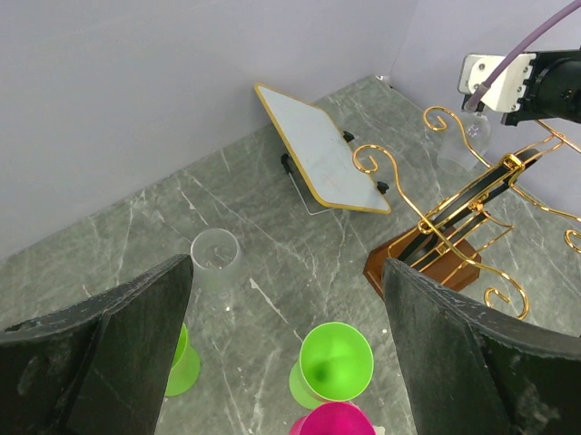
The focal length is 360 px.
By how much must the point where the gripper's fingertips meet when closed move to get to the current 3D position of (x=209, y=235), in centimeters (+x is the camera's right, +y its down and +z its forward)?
(-10.1, 0.0, 29.4)

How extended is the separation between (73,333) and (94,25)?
48.0cm

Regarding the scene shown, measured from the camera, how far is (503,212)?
0.734 meters

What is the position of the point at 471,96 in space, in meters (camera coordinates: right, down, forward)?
(0.195, -0.132, 0.377)

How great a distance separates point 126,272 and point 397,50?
80.7 centimetres

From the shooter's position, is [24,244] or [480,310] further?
[24,244]

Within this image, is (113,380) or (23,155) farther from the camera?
(23,155)

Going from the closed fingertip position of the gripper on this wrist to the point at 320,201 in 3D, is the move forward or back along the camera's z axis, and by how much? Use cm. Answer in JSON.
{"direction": "forward", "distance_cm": 38.5}

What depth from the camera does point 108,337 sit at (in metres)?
0.083

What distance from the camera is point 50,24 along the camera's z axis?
39.6cm

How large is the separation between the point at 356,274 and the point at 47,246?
0.532 m

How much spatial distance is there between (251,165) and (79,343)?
0.676 metres

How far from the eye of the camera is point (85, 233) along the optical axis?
0.618m

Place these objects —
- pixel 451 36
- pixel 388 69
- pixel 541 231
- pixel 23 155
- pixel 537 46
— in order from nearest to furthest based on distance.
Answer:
1. pixel 23 155
2. pixel 537 46
3. pixel 541 231
4. pixel 451 36
5. pixel 388 69

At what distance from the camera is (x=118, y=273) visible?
0.586 m

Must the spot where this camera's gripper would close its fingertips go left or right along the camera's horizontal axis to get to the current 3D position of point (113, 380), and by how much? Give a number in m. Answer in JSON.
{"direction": "left", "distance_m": 0.044}

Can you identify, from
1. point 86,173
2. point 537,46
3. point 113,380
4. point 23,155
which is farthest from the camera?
point 537,46

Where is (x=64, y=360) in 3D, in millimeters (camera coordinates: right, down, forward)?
(-43, 27, 67)

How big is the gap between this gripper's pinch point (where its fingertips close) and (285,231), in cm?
50.9

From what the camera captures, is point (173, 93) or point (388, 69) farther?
point (388, 69)

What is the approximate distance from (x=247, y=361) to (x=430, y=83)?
0.767 metres

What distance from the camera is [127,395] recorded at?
0.306 feet

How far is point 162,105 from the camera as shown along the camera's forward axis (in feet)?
1.890

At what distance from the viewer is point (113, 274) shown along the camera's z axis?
58.5cm

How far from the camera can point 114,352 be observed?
0.283 feet

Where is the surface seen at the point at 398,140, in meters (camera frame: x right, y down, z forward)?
(0.251, -0.182, 0.815)

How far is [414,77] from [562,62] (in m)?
0.561
